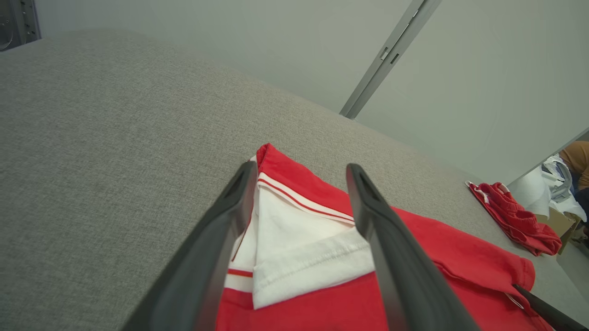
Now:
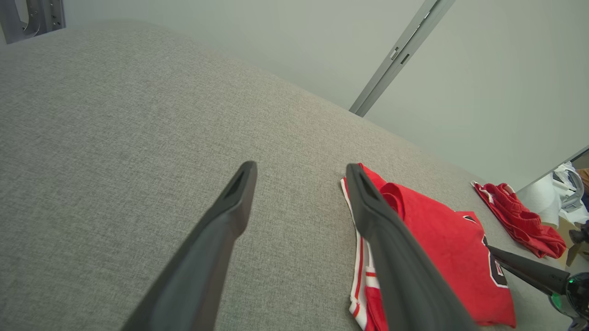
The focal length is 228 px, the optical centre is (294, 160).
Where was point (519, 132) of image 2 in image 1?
[508, 127]
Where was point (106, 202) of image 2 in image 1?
[81, 243]
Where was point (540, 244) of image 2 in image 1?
[536, 243]
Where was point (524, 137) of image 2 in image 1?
[513, 132]
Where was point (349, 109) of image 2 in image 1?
[340, 112]
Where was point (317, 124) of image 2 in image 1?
[309, 133]
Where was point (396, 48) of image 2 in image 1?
[386, 48]
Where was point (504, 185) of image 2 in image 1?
[498, 184]
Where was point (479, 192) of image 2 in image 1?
[474, 192]
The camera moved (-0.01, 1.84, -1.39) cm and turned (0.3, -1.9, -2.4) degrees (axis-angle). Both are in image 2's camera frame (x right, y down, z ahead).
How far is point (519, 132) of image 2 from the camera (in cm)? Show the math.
Same point in image 1: (508, 127)
Lens distortion: too large to triangulate
Depth ~ 79.4 cm
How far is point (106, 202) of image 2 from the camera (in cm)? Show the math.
Same point in image 1: (81, 243)
Lens distortion: too large to triangulate
Depth ~ 15.6 cm
